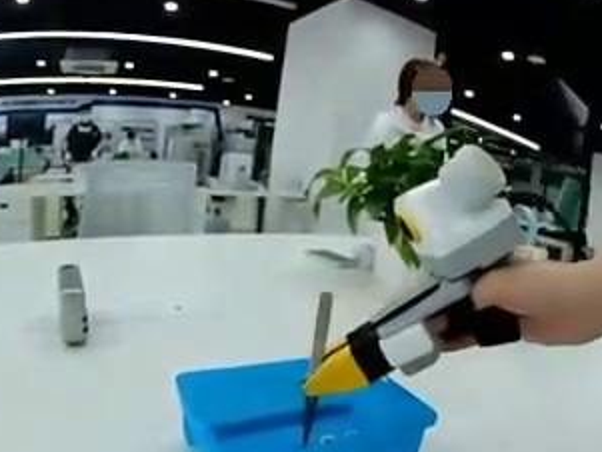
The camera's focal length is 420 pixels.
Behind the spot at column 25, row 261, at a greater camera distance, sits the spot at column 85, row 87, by 3.75 m.
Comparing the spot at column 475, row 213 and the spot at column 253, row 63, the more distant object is the spot at column 253, row 63.
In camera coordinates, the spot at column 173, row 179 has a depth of 1.67 m.
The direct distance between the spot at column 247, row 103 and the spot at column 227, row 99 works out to 0.25 m.
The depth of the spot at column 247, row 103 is 5.07 m.
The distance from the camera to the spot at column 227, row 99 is 5.02 m.
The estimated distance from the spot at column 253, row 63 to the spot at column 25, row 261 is 4.66 m.
